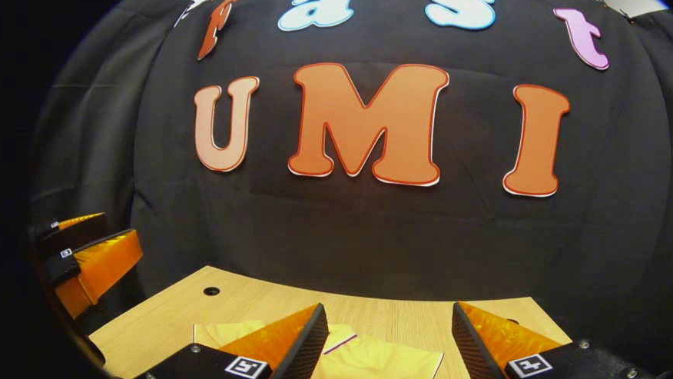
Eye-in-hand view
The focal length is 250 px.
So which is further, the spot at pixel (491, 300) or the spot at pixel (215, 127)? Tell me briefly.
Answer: It would be the spot at pixel (215, 127).
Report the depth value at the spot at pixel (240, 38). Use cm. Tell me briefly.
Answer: Depth: 57.0 centimeters.
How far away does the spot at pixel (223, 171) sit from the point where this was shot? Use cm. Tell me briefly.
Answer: About 65.5 centimeters from the camera.
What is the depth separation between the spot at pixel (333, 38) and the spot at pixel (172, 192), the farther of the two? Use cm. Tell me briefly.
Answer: My estimate is 22.0 centimeters.
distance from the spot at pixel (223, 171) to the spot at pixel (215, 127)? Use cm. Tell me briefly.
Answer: Around 14.8 centimeters.
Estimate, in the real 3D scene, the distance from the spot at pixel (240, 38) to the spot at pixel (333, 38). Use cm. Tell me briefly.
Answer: It comes to 31.3 centimeters.
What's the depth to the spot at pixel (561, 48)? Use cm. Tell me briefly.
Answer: Looks like 32.4 centimeters.
